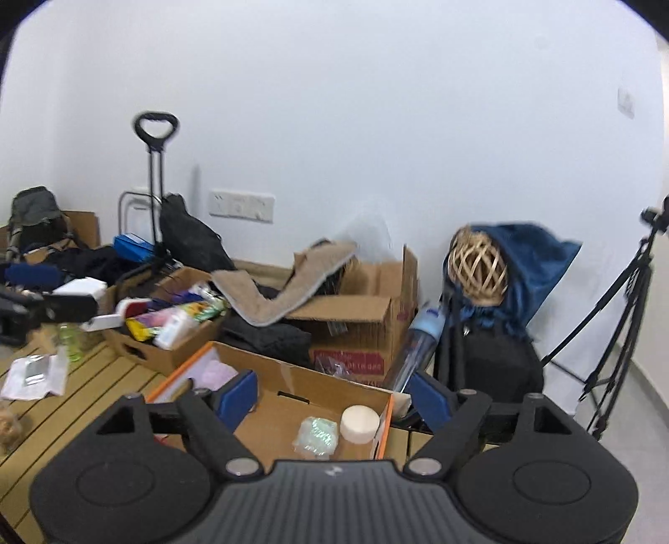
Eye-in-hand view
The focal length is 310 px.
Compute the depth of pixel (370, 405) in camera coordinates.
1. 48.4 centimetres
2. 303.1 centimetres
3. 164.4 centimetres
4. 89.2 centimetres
1. 48.4 centimetres

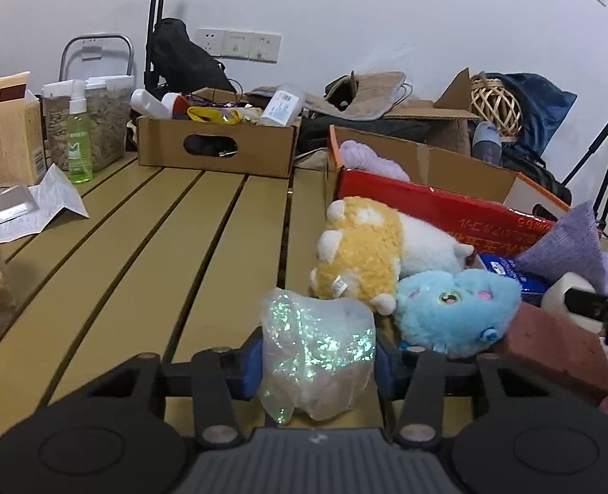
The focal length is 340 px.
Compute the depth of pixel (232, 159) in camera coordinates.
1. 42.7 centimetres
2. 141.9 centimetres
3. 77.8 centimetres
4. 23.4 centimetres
1. 42.7 centimetres

